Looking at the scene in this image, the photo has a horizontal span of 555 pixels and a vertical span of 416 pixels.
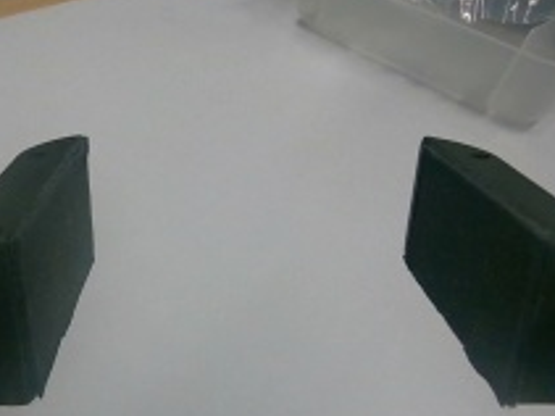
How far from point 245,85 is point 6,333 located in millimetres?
333

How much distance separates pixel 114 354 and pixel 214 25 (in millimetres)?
325

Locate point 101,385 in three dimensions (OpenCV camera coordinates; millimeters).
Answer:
(-63, 63, 198)

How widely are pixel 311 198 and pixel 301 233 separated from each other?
3.0cm

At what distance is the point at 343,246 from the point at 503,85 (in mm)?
201

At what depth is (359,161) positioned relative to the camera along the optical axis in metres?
0.347

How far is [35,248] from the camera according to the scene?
75 mm

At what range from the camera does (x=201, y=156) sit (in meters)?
0.317

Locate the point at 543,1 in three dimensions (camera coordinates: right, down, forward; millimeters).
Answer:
(202, -159, 458)

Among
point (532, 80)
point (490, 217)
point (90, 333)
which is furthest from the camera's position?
point (532, 80)

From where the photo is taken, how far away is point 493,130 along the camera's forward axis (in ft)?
1.357

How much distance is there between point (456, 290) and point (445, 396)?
15.0 centimetres

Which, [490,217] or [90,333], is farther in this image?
[90,333]

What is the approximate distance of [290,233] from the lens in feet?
0.934

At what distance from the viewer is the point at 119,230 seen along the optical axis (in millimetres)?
259

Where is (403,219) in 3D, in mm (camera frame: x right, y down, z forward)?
(66, 6, 312)

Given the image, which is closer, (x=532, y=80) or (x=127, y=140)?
(x=127, y=140)

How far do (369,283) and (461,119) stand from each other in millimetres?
194

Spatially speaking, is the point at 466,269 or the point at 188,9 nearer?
the point at 466,269

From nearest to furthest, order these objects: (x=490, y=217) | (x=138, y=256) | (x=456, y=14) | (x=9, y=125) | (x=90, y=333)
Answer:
(x=490, y=217) < (x=90, y=333) < (x=138, y=256) < (x=9, y=125) < (x=456, y=14)

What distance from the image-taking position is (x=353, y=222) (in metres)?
0.301

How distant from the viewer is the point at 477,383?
9.40 inches

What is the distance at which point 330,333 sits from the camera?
0.242 m
